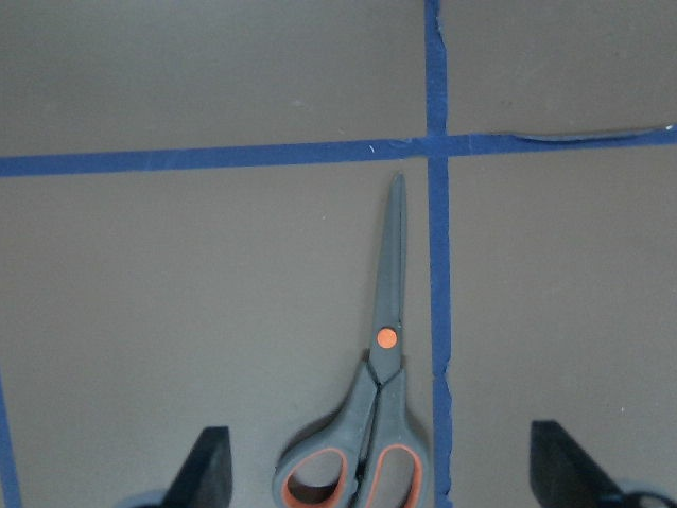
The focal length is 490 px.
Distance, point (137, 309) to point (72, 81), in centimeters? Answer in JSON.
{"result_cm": 11.6}
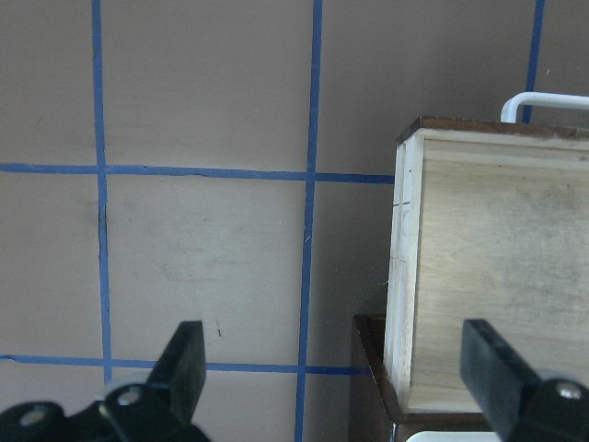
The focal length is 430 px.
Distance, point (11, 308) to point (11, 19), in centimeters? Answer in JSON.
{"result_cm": 33.2}
